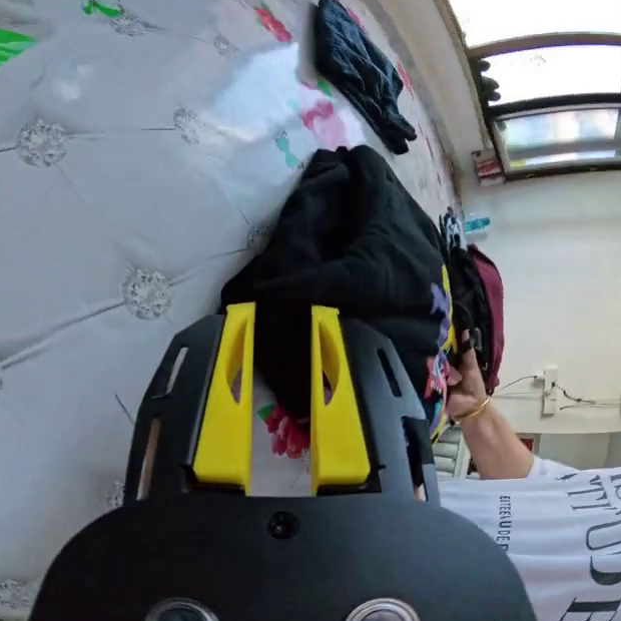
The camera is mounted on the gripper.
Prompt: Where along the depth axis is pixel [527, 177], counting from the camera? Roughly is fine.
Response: 62 inches

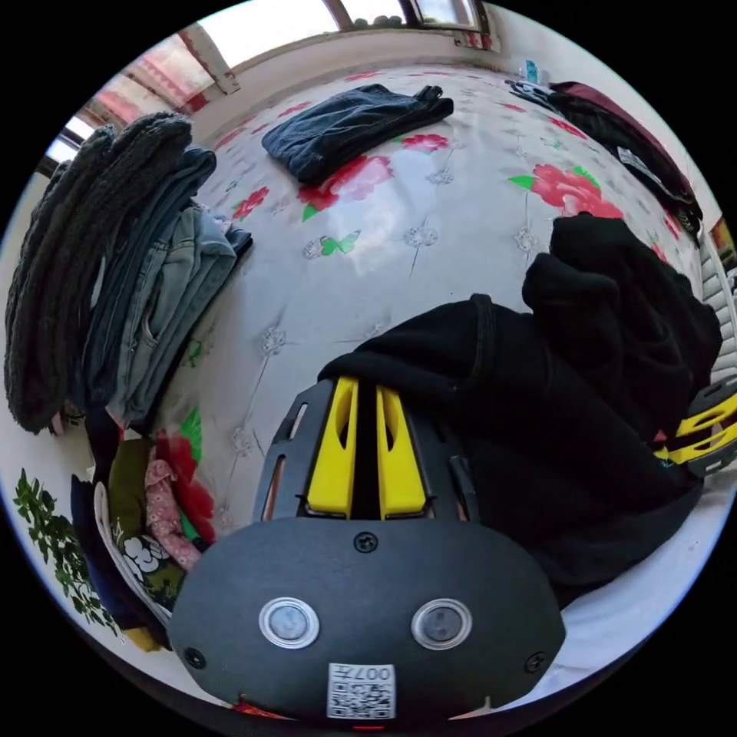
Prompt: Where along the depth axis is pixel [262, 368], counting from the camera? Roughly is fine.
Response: 9 inches

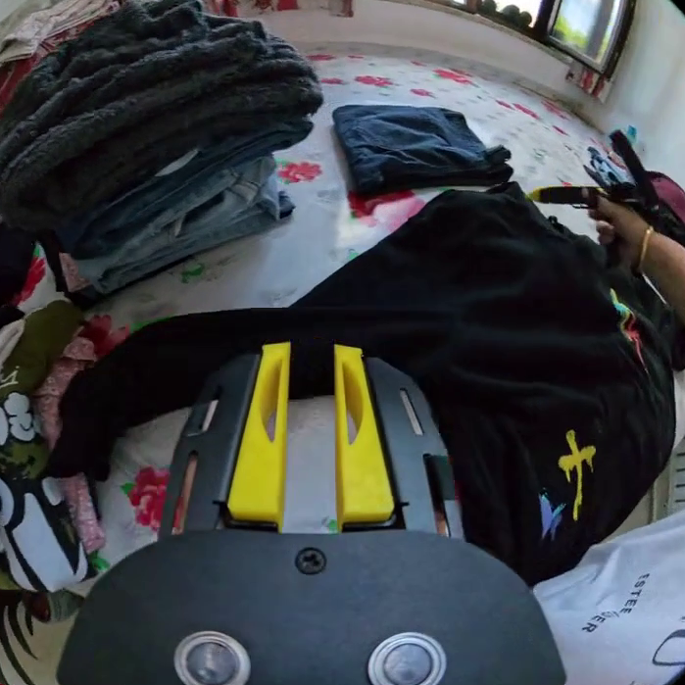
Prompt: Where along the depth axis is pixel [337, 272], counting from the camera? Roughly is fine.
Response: 14 inches

